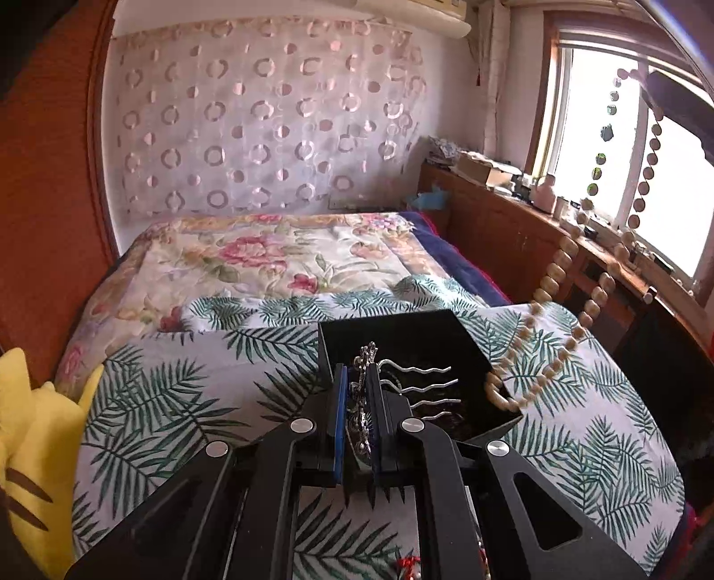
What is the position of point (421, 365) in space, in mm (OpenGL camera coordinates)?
(61, -58, -250)

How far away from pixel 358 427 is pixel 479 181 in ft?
5.970

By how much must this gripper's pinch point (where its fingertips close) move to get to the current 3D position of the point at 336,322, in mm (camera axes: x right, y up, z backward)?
(-16, 19, -91)

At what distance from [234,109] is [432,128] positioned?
149.5cm

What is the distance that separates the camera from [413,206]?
177.3 cm

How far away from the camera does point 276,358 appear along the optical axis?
256mm

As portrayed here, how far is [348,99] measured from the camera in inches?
59.97

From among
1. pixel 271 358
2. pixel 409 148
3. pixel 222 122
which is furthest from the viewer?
pixel 409 148

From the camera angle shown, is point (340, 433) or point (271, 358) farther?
point (271, 358)

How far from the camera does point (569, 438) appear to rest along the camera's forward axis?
7.69 inches

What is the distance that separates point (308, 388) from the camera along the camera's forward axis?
0.232 m

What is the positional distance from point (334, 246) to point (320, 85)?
1.284 meters

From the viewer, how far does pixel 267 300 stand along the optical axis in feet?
2.402

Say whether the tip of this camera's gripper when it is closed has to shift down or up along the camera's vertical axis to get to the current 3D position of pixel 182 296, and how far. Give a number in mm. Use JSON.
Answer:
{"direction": "up", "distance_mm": 55}

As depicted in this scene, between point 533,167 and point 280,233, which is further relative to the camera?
point 533,167

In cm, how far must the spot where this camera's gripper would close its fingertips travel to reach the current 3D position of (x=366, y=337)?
10.6

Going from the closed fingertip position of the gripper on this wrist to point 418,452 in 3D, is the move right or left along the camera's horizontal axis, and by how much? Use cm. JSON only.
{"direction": "right", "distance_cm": 1.8}

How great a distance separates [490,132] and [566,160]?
24.28 inches

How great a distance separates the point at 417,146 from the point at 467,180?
1.908 ft

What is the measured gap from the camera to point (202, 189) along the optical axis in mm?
1586

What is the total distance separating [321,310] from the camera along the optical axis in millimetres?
721

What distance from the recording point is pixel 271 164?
1667 millimetres

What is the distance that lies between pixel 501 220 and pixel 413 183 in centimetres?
91.0

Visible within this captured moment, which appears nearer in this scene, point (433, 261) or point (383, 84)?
point (433, 261)

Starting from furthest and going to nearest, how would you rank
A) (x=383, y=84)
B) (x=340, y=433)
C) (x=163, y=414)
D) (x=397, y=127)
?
(x=397, y=127)
(x=383, y=84)
(x=163, y=414)
(x=340, y=433)

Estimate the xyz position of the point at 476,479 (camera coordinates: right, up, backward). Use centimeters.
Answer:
(3.4, -5.0, -6.1)

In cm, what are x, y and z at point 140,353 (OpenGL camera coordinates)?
(-23.5, -5.4, -22.6)
